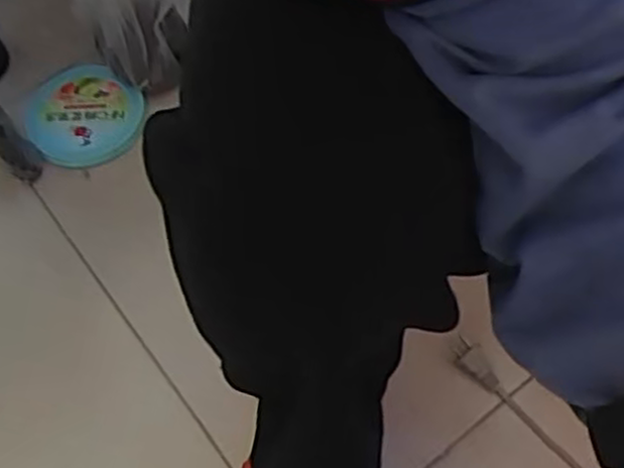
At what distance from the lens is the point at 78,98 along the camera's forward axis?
852 mm

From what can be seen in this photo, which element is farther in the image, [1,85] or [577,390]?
[1,85]

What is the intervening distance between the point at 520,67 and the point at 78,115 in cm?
66.1

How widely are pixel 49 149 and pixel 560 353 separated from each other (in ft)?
2.174

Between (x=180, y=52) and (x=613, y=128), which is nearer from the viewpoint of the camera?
(x=613, y=128)

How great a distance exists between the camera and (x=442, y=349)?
685 mm

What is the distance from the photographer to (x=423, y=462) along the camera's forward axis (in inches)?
25.85

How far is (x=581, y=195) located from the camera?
0.962ft

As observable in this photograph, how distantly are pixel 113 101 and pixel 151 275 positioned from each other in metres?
0.216

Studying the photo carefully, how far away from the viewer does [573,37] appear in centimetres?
27.0

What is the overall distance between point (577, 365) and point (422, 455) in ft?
1.311

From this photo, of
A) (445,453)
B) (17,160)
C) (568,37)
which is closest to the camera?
(568,37)

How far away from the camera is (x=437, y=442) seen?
26.11 inches

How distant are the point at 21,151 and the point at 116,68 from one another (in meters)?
0.142

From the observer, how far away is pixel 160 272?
2.532 feet

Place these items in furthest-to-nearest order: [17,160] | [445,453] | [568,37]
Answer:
1. [17,160]
2. [445,453]
3. [568,37]

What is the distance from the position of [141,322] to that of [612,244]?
54.0 centimetres

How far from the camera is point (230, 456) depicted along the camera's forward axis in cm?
66.0

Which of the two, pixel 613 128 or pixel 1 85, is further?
pixel 1 85

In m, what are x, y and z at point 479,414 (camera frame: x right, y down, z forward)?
(0.149, 0.161, 0.674)

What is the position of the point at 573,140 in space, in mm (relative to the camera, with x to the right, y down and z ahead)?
(94, -34, 273)

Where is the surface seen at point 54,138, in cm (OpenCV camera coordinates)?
(-27.8, -10.3, 82.6)

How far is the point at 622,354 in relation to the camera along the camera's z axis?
0.275 m
